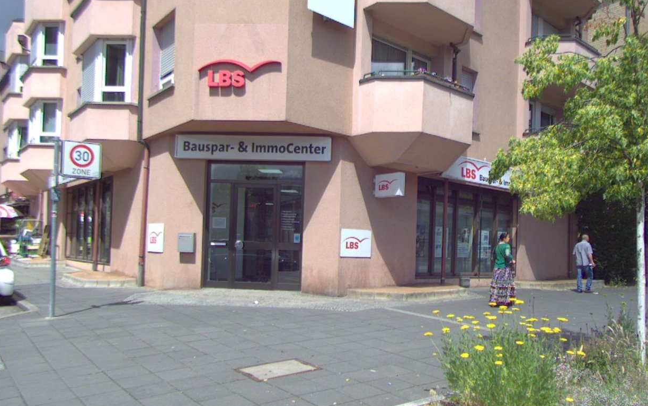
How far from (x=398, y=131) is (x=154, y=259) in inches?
258

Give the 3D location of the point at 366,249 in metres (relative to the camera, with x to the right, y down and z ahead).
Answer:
(1.02, 1.07, 12.46)

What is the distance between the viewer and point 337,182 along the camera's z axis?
39.6 ft

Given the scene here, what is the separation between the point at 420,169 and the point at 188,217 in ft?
19.2

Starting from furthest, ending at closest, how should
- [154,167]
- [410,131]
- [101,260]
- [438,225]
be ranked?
[101,260] > [438,225] > [154,167] > [410,131]

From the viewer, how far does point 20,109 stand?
2380cm

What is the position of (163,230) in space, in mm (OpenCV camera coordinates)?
(-3755, 638, 12517)

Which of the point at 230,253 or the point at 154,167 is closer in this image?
the point at 230,253

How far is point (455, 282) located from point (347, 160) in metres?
4.70

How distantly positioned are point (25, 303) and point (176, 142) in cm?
453

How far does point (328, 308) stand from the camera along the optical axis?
388 inches

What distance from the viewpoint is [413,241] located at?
13.5 metres

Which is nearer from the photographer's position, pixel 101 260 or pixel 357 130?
pixel 357 130

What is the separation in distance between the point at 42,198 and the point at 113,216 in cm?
989

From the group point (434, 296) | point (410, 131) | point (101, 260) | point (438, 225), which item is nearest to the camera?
point (410, 131)

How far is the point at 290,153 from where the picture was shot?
12.1m

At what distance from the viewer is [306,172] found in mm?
12171

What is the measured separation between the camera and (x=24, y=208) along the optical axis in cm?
2830

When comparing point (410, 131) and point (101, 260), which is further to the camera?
point (101, 260)

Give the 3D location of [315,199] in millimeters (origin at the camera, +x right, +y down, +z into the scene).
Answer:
(-186, -58, 12116)

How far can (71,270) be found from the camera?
57.3ft

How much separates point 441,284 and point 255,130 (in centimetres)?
596

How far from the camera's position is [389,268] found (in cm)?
1292
